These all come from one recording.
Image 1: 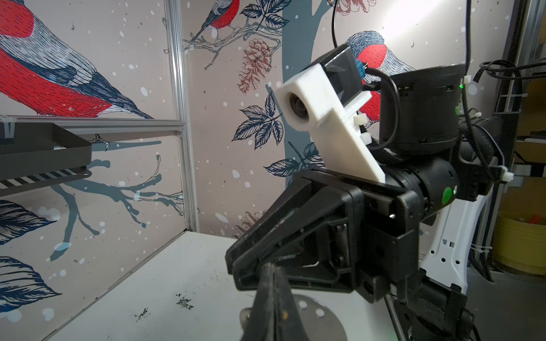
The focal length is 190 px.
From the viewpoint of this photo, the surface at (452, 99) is 14.5 centimetres away.
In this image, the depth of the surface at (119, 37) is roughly 55.3 centimetres.
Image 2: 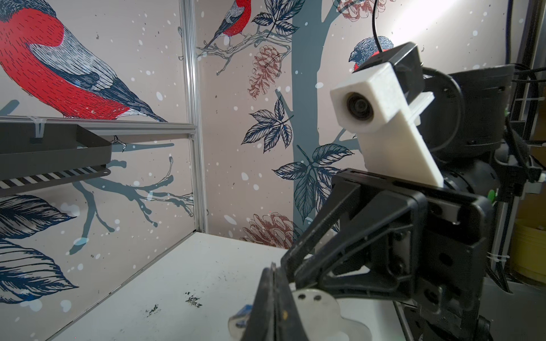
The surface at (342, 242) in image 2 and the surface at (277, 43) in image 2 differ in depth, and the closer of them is the surface at (342, 242) in image 2.
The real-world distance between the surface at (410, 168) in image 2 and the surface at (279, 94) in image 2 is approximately 58.8 centimetres.
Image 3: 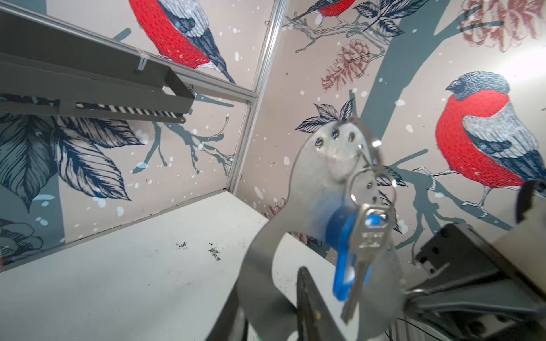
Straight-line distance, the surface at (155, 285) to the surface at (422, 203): 74.0 centimetres.
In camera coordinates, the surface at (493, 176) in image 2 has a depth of 17.1 centimetres.
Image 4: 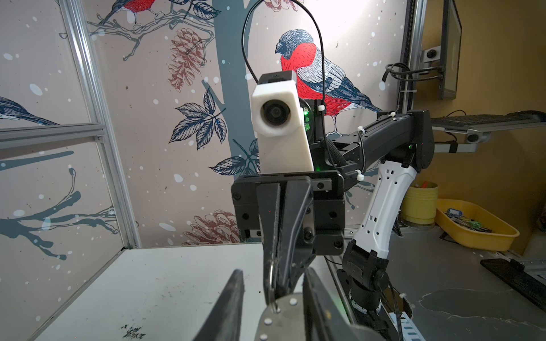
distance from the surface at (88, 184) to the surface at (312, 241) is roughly 76.5 centimetres
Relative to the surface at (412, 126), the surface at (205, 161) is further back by 31.0 centimetres.
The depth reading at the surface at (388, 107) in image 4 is 65.5 centimetres.
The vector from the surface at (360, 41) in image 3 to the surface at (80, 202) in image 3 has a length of 86.6 centimetres.
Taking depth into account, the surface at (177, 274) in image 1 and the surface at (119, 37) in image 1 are 66.7 centimetres apart.
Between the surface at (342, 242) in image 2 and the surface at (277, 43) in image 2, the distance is 67.5 centimetres.
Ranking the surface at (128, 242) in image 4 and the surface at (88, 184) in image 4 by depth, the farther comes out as the surface at (128, 242) in image 4.
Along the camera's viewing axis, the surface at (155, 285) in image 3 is 42.2 centimetres out.
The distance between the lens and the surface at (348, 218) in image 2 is 14.3 centimetres.
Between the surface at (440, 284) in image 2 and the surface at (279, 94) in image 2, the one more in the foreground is the surface at (440, 284) in image 2.
